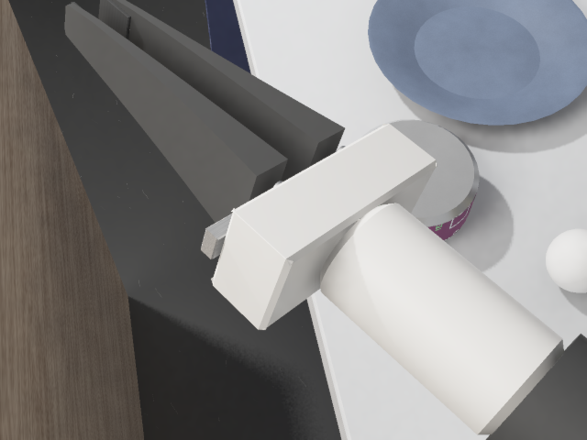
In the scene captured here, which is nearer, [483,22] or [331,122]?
[331,122]

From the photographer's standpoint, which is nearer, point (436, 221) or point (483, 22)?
point (436, 221)

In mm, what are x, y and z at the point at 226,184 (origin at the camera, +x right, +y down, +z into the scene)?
(-24, -12, 272)

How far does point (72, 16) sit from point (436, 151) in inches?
10.58

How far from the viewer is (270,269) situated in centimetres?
24.1

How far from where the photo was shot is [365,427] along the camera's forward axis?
446 mm

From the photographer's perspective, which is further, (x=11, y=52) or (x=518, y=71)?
(x=11, y=52)

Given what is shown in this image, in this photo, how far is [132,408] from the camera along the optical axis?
107.6cm

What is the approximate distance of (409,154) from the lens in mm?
284

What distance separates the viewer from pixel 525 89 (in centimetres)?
57.4

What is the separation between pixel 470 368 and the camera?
234mm

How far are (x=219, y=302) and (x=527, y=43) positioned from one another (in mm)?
773

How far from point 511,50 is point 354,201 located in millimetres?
388

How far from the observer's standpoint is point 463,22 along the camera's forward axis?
611 mm

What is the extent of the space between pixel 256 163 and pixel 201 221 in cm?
108.9

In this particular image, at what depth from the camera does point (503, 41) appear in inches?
23.64

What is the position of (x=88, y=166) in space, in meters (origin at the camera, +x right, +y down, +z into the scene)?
(-0.370, -0.097, 1.399)
